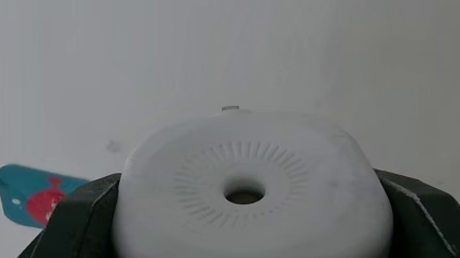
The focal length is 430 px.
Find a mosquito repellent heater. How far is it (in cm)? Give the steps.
Pixel: (252, 224)
Opposite edges: (118, 255), (387, 255)
Size in the image = 387 − 118 = 269 px
Real size ≈ 4.8 cm
Distance from the camera = focal length × real size / size in the image = 430 × 4.8 / 269 = 7.7 cm
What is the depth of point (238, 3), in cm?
27.1
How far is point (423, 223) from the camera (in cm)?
7.1
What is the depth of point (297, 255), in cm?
7.0
